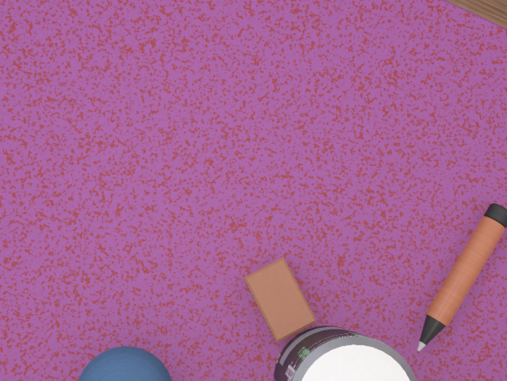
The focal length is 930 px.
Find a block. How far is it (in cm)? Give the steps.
Pixel: (280, 299)
Edge pixels: (263, 268), (296, 332)
Apparent span = sqrt((296 - 263)**2 + (332 - 268)**2) = 72 px
Actual span ~ 4.3 cm
Distance from the camera = focal length * actual span / apparent span = 930 * 4.3 / 72 = 55.5 cm
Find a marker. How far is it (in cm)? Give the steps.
Pixel: (463, 272)
Edge pixels: (418, 350), (503, 207)
Apparent span = sqrt((503 - 418)**2 + (350 - 207)**2) = 166 px
Actual span ~ 10.2 cm
Distance from the camera = focal length * actual span / apparent span = 930 * 10.2 / 166 = 57.1 cm
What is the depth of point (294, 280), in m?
0.559
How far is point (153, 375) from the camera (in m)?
0.524
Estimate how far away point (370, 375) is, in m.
0.453
